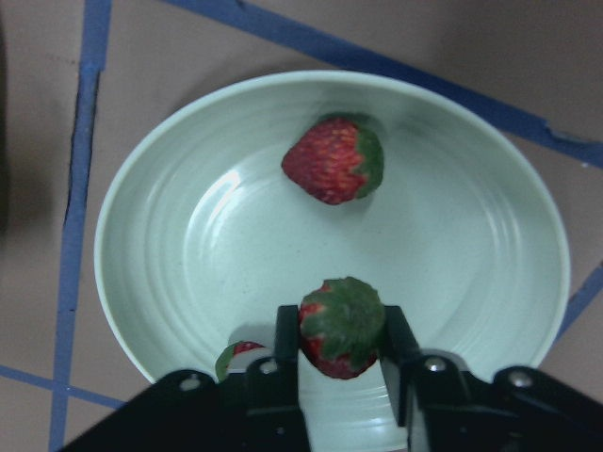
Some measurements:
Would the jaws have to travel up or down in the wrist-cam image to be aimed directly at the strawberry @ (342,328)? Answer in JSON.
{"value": "up"}

